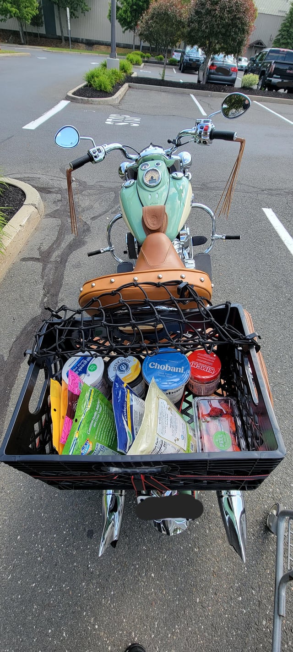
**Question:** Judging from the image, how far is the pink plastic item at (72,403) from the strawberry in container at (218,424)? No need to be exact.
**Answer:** about 30 centimetres

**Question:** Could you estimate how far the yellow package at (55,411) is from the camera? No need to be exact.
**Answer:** about 70 centimetres

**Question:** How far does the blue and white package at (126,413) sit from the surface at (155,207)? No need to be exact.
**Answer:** about 55 centimetres

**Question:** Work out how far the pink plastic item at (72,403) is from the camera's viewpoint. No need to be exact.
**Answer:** about 73 centimetres

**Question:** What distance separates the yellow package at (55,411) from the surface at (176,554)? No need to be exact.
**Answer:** about 48 centimetres

